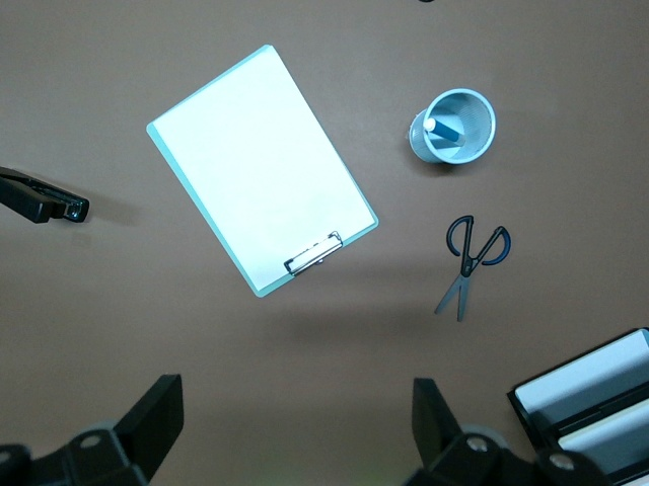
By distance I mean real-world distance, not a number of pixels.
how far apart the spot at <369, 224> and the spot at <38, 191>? 49.5 cm
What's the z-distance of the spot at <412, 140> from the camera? 55.8 cm
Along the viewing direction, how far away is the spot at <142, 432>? 11.7 cm
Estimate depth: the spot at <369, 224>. 59.1 cm
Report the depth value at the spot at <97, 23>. 56.4 cm
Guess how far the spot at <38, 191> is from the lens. 57.6 cm
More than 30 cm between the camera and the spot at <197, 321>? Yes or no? yes
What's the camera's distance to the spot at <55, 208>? 54.9 cm
